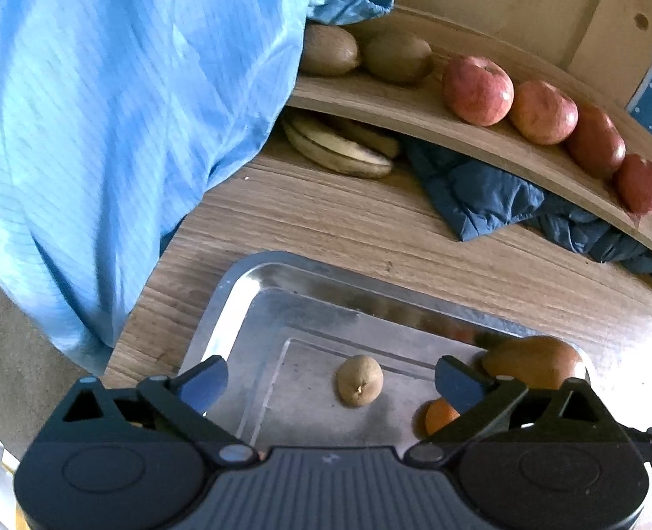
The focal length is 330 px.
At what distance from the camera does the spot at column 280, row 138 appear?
Maybe 30.5 cm.
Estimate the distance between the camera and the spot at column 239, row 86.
20.1 cm.
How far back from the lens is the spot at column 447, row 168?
The spot at column 447, row 168 sits about 26.4 cm away.
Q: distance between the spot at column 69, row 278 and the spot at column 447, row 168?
About 31.7 cm apart.
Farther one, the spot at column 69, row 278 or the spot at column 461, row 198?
The spot at column 461, row 198, I'd say.
